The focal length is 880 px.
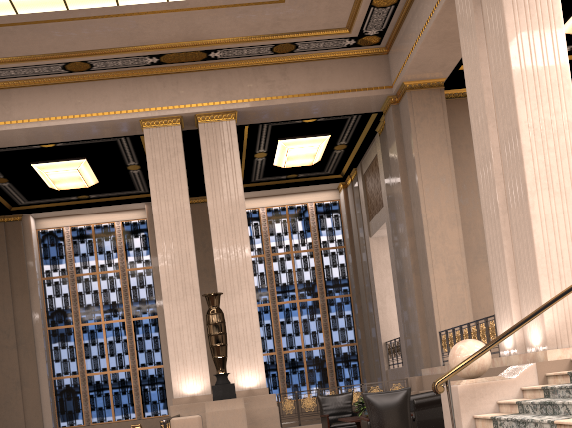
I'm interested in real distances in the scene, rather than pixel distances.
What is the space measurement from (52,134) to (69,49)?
6.35 ft

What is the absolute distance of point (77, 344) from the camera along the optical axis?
2317 centimetres

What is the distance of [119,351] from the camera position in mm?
23233

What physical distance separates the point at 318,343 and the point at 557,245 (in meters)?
13.9

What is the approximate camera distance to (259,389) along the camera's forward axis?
1606 centimetres

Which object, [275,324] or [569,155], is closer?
[569,155]

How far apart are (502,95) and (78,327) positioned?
15.3 metres

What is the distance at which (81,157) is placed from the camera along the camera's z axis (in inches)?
762

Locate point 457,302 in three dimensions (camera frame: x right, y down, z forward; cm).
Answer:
(312, 161, 1596)

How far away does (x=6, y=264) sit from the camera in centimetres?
2284

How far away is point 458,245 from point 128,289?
415 inches

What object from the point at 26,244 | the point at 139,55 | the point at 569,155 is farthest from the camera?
the point at 26,244

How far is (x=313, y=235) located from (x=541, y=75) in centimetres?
1385

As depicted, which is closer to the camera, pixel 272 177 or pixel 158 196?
pixel 158 196

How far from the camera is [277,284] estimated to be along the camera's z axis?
942 inches

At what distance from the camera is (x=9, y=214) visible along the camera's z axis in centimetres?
2298

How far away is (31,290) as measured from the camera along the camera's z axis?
22.8m

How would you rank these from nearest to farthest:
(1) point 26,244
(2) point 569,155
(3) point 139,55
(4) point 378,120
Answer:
(2) point 569,155 → (3) point 139,55 → (4) point 378,120 → (1) point 26,244

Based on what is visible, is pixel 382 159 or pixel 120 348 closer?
pixel 382 159

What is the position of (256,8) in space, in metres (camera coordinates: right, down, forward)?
(-0.50, -3.34, 15.26)

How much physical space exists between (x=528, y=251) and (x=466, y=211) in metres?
6.57

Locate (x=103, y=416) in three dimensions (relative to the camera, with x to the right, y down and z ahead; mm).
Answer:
(-4865, 5343, 22837)

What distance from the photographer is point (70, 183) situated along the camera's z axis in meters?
20.5
